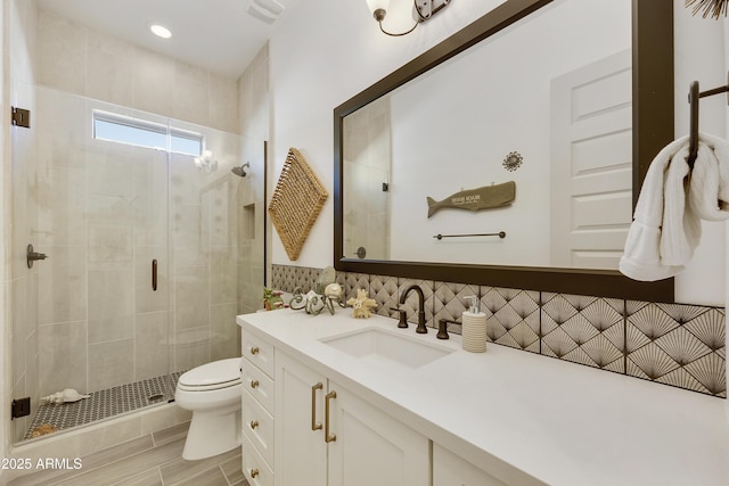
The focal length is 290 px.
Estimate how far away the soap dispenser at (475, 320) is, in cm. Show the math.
Endpoints: (474, 295), (474, 352)
True span ≈ 18.6 cm
Apparent span = 352 - 295 = 57 px
Depth = focal length * true span / apparent span = 290 * 18.6 / 57 = 94.6 cm
